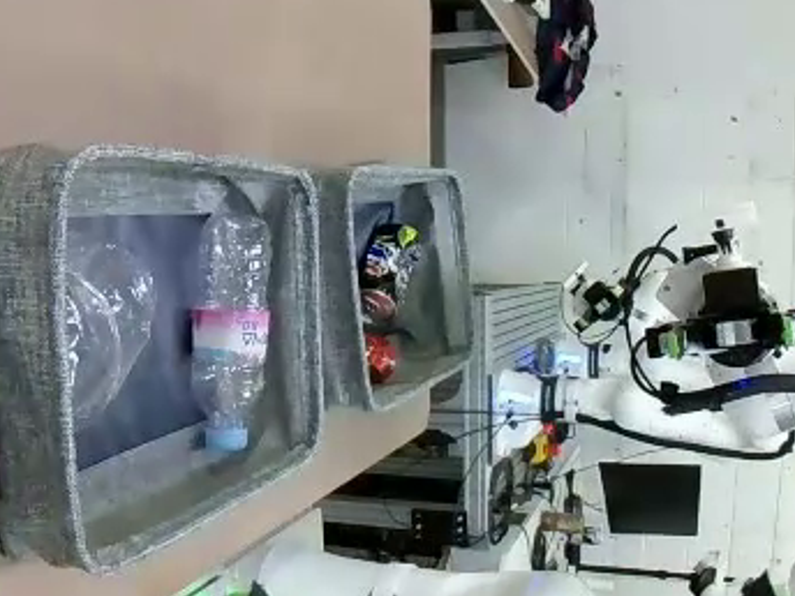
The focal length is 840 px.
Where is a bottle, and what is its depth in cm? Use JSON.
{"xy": [232, 315], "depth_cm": 61.1}
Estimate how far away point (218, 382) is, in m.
0.605
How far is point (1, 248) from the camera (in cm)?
36.0
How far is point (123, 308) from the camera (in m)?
0.454
